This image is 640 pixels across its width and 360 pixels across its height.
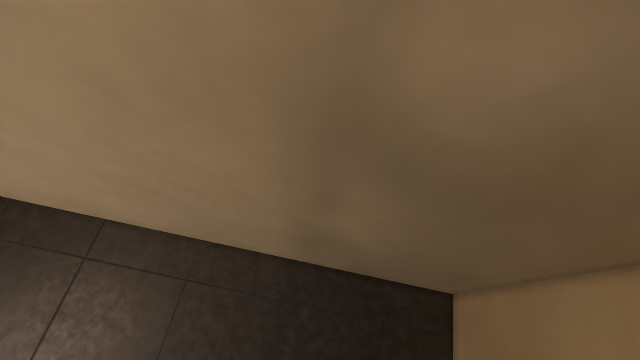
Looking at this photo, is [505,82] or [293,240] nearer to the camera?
[505,82]

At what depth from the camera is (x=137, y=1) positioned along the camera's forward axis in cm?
32.2

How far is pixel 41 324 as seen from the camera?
1309 mm

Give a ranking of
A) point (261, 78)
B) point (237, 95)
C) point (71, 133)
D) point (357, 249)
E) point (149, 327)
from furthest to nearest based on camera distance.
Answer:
point (149, 327) → point (357, 249) → point (71, 133) → point (237, 95) → point (261, 78)

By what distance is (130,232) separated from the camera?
1.505 metres

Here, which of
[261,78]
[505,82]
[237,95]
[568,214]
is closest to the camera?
[505,82]

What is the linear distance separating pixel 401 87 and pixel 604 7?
0.178 m

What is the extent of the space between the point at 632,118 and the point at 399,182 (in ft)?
1.038

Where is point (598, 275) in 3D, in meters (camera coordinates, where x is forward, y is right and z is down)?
(0.796, 0.738, 0.253)

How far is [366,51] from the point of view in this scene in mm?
322

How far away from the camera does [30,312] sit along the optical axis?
4.346ft

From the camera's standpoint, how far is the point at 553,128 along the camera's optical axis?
37.0 centimetres

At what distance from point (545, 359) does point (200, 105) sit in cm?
116.8

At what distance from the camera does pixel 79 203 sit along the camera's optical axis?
1.309 meters

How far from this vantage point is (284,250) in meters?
1.357

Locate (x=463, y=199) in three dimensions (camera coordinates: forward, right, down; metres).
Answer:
(0.582, 0.278, 0.038)

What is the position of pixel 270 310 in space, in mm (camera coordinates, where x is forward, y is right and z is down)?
(1411, -233, 613)

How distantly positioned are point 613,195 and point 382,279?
1.156 m

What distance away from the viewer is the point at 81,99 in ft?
1.724

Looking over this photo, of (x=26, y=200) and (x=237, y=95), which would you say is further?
(x=26, y=200)

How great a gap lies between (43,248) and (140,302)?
557 mm

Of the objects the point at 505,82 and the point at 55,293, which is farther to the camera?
the point at 55,293

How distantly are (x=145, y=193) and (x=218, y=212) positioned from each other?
23.7cm
